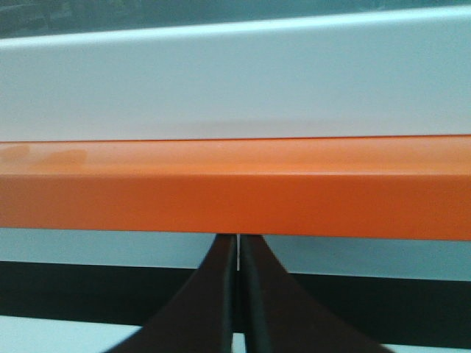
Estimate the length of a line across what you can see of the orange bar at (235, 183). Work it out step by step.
Actual size ~ 3.1 cm
Opposite edges: (235, 140), (235, 232)
Size in pixels = 232 - 140 = 92 px
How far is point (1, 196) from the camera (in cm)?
12.3
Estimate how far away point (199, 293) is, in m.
0.08
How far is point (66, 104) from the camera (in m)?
0.13
